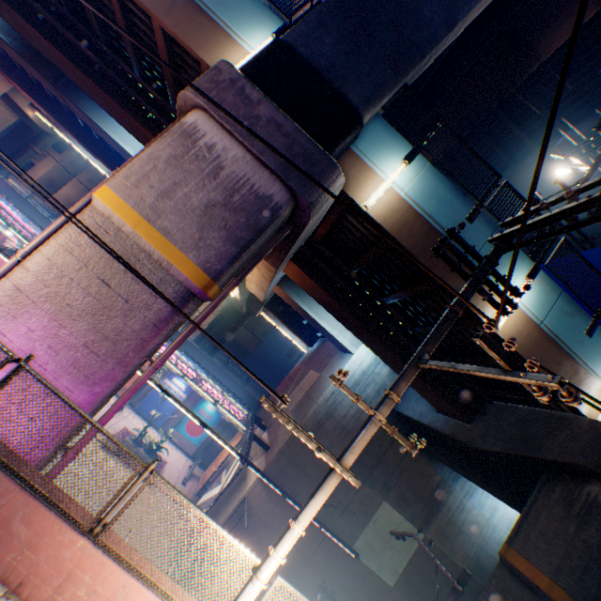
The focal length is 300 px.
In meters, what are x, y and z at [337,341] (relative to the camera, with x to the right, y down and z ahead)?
(2.13, 2.34, 17.22)

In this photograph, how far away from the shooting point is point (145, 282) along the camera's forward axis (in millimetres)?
4441

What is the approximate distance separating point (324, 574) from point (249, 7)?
23.2 metres

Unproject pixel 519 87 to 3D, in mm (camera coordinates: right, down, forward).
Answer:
(12701, -12320, 17406)

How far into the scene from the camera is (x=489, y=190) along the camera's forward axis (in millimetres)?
8930

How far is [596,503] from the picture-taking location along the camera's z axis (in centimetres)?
769

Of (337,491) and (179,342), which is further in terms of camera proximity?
(337,491)

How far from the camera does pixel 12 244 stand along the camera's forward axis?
2509 centimetres

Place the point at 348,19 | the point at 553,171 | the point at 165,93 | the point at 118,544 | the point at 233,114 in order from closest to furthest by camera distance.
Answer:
1. the point at 118,544
2. the point at 233,114
3. the point at 348,19
4. the point at 165,93
5. the point at 553,171

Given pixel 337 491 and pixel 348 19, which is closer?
pixel 348 19

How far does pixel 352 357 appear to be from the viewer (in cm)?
1683

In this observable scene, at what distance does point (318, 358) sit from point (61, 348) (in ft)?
59.6

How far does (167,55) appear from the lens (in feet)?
29.5

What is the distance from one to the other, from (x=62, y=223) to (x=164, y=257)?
247 cm

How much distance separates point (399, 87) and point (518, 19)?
12.1 meters

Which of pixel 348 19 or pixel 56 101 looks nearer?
pixel 348 19

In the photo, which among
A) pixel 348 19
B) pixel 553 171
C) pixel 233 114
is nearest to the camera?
pixel 233 114

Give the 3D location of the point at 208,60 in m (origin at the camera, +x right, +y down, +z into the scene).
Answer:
(-2.45, -6.41, 8.03)

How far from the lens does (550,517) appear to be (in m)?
8.07

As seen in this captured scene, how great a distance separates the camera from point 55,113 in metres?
26.4

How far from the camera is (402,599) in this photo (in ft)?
51.6

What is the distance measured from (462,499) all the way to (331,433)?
28.1 feet

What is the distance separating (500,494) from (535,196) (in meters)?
11.5
